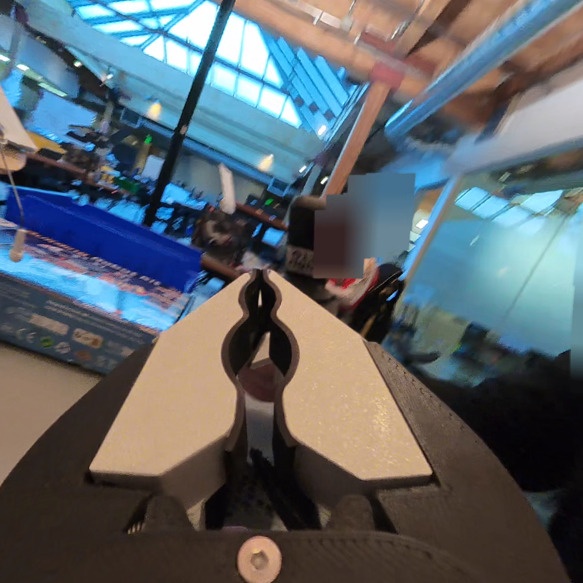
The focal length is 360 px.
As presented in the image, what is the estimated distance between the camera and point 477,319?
3.748m

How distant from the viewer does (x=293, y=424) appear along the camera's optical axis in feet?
0.235

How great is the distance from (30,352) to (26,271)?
3.20 inches

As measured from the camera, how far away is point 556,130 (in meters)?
3.194

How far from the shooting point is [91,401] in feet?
0.241

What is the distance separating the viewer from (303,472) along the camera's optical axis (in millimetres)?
68

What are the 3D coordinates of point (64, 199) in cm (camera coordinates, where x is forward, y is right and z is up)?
(66.0, -43.7, 17.1)

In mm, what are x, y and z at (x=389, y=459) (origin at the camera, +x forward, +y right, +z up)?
(66, 18, -32)

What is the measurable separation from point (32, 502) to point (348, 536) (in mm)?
51

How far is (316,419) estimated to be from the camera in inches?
2.89

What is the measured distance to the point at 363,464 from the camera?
6.5 cm

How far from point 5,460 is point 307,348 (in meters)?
0.231

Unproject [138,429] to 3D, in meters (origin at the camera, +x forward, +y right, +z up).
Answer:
(0.068, -0.031, -0.028)

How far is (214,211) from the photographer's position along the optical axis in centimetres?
206.8

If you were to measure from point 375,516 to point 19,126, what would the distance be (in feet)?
1.337

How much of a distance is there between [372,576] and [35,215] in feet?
2.020

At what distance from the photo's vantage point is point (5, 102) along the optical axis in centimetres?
30.8
